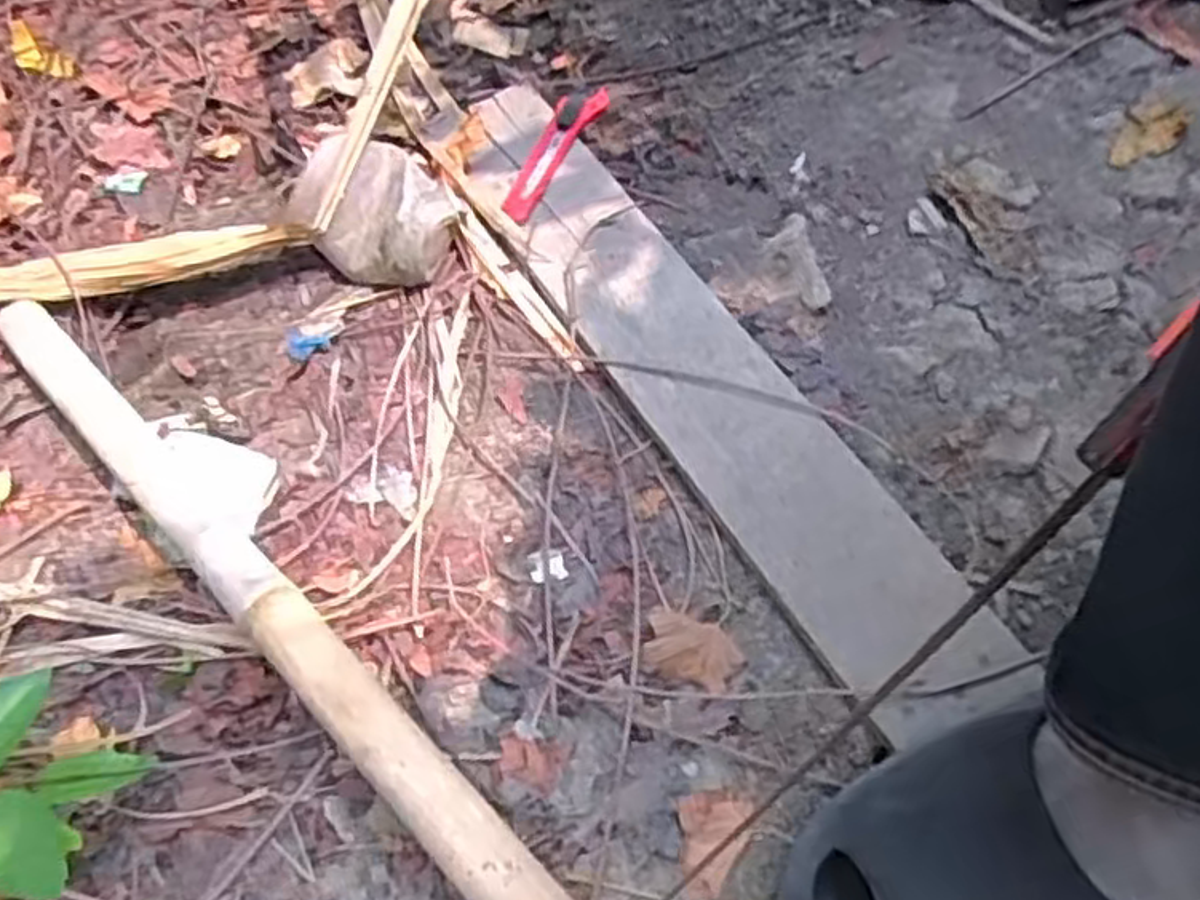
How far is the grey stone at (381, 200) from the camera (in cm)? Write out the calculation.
Edges: (286, 208), (456, 208)
Real size across the line of sight ≈ 12.4 cm
Apparent size = 456 - 286 = 170 px
Focal length ≈ 1050 px
Distance = focal length * real size / apparent size = 1050 * 12.4 / 170 = 76.6 cm
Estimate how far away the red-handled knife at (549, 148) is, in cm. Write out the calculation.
Edges: (604, 87), (510, 219)
Real size across the line of sight ≈ 12.3 cm
Apparent size = sqrt((604 - 510)^2 + (219 - 87)^2) = 162 px
Distance = focal length * real size / apparent size = 1050 * 12.3 / 162 = 79.7 cm
